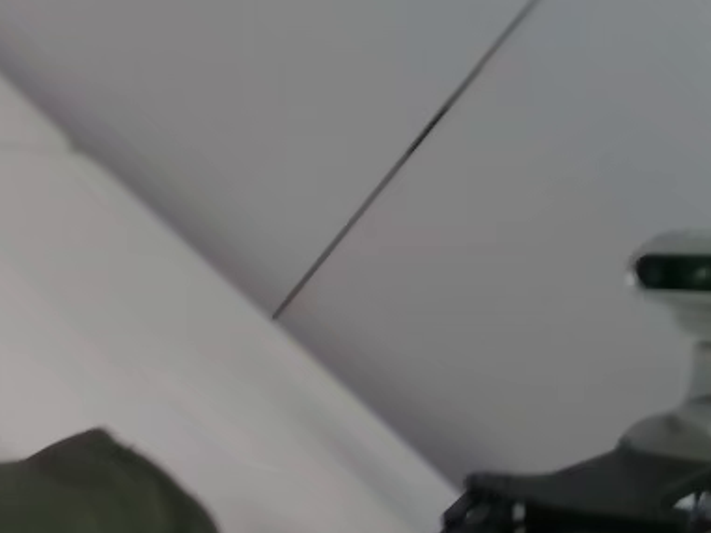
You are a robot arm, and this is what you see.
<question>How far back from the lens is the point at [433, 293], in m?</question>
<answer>0.910 metres.</answer>
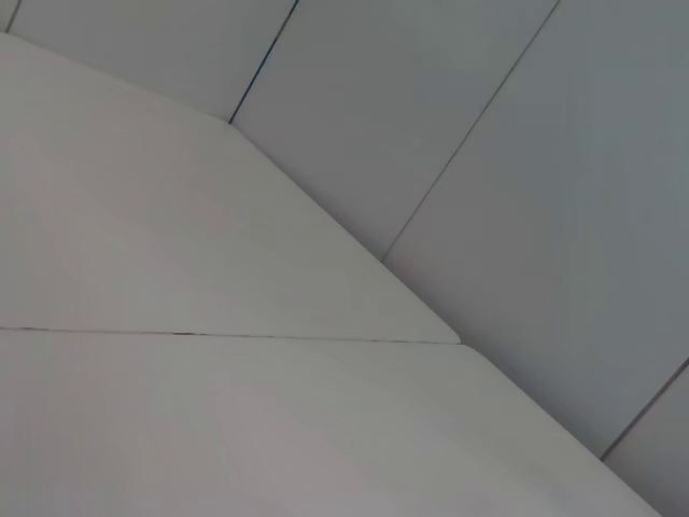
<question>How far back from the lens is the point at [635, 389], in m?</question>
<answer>0.791 metres.</answer>
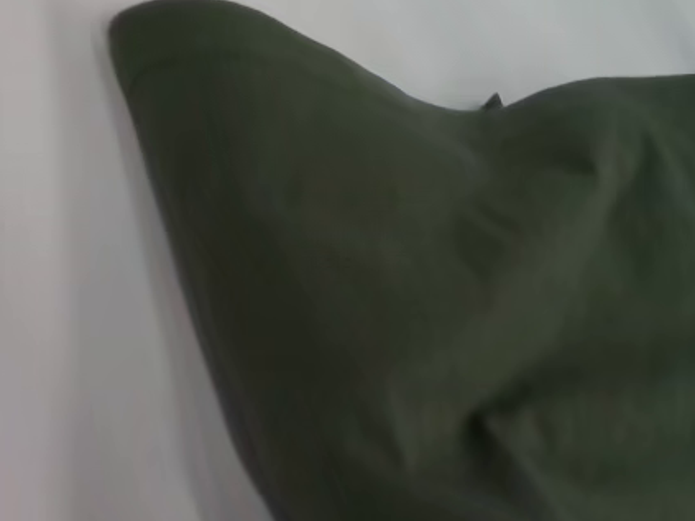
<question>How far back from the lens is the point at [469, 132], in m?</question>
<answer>0.363 metres.</answer>
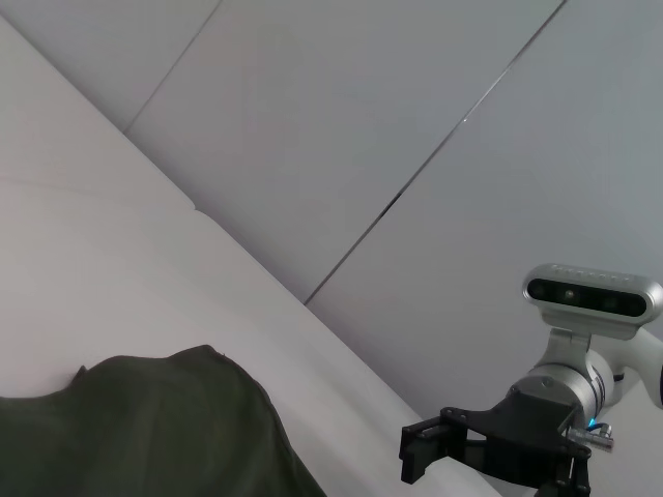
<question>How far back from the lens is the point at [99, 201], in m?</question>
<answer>0.672 metres.</answer>
